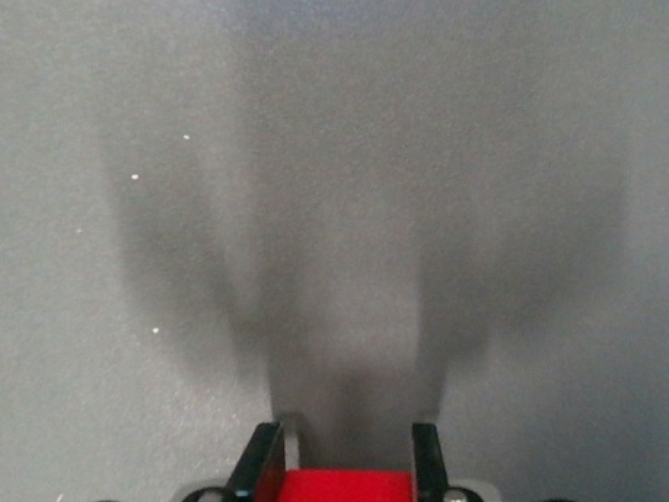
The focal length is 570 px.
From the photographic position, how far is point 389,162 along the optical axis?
0.517ft

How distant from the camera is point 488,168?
0.159 meters

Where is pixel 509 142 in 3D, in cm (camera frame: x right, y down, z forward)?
(5.0, -3.1, 15.8)

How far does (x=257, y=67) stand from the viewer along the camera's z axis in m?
0.152

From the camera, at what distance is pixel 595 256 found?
165 millimetres

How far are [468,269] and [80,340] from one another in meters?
0.113

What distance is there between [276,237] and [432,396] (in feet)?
0.222

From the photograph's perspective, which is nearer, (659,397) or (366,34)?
(366,34)

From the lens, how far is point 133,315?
6.39 inches

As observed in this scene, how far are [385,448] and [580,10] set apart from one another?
14.0 cm

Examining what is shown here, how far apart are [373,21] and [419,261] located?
6.7cm

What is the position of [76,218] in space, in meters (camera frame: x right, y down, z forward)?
(-0.070, -0.009, 0.157)

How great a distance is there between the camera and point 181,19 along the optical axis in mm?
149

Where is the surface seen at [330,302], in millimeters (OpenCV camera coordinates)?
(-1, 15, 164)

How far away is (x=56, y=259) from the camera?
0.159 metres

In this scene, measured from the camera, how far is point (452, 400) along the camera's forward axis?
171 millimetres

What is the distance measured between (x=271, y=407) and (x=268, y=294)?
3.5 centimetres

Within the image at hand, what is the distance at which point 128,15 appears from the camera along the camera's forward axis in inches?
5.84

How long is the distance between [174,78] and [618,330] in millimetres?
149

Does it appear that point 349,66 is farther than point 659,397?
No
